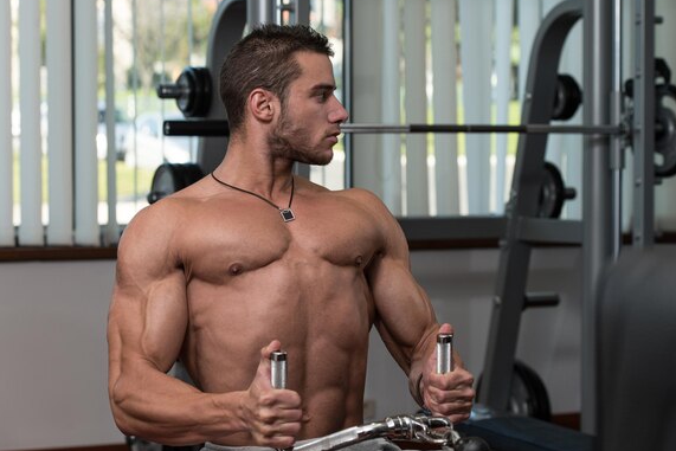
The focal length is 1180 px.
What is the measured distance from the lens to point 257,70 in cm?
172

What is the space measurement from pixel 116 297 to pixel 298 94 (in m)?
0.39

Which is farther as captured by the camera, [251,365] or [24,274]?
[24,274]

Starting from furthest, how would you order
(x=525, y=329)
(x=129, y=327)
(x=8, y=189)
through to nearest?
(x=525, y=329)
(x=8, y=189)
(x=129, y=327)

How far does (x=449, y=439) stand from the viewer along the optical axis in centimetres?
127

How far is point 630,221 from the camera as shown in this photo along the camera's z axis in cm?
388

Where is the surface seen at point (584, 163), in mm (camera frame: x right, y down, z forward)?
(601, -150, 2877)

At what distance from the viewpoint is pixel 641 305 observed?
2.35ft

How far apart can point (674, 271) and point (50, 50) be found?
2695 millimetres

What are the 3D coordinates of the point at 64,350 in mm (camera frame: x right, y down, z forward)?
(-744, 342, 3215)

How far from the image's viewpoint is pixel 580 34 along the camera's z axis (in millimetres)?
3785

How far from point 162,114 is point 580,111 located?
54.4 inches

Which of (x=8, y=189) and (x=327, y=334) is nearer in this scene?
(x=327, y=334)

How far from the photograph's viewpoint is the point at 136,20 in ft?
10.7

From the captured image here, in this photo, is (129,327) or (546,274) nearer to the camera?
(129,327)

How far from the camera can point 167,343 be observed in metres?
1.59

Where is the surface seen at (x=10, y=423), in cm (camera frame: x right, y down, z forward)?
(-88, 53, 318)

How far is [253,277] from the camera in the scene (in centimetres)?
167

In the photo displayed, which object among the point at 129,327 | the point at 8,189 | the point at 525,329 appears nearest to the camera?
the point at 129,327

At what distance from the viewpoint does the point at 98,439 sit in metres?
3.26

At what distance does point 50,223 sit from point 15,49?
473 mm

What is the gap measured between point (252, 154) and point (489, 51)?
205cm

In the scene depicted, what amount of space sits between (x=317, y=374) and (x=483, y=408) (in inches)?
50.8
